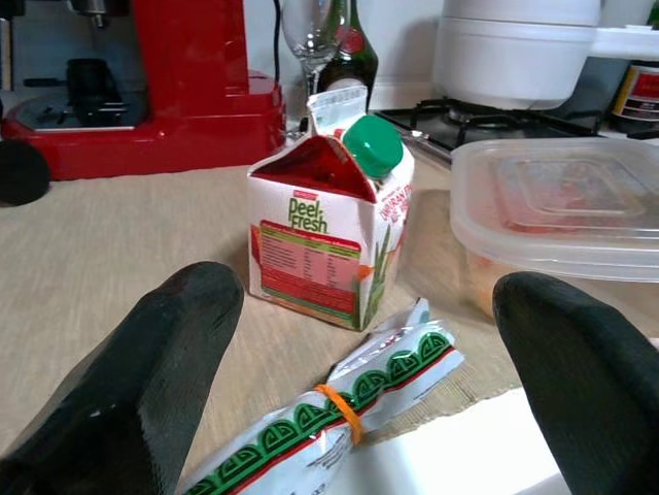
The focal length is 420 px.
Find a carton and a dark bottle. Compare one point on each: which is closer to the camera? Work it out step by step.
Carton: at (327, 224), depth: about 19.4 cm
Dark bottle: at (353, 66), depth: about 52.4 cm
Compare the depths: 19.4 < 52.4
Closer: carton
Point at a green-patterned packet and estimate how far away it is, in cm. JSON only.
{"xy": [291, 453], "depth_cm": 12.9}
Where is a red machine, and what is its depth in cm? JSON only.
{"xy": [207, 112], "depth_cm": 39.1}
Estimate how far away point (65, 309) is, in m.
0.219
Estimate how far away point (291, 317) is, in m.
0.223
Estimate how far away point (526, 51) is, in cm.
48.4
